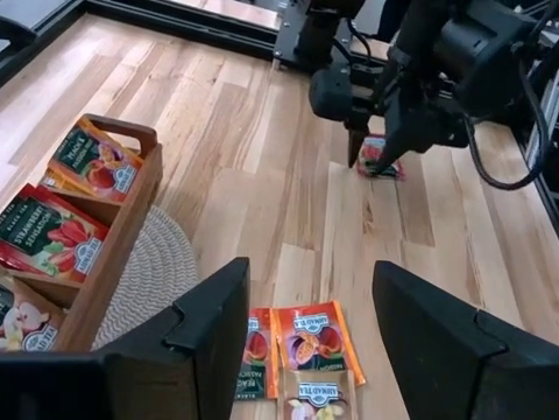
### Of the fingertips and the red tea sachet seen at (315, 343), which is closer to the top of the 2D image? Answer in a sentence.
The fingertips are closer to the top edge than the red tea sachet seen at (315, 343).

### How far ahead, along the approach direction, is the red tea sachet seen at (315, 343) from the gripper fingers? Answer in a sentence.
The approach-axis offset between the TCP and the red tea sachet seen at (315, 343) is 0.172 meters.

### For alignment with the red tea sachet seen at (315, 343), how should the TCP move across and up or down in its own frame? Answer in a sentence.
The alignment correction needed for the red tea sachet seen at (315, 343) in the tool frame is 0.015 meters to the right and 0.162 meters down.

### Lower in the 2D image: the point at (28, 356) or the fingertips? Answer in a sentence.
The point at (28, 356) is lower in the 2D image.

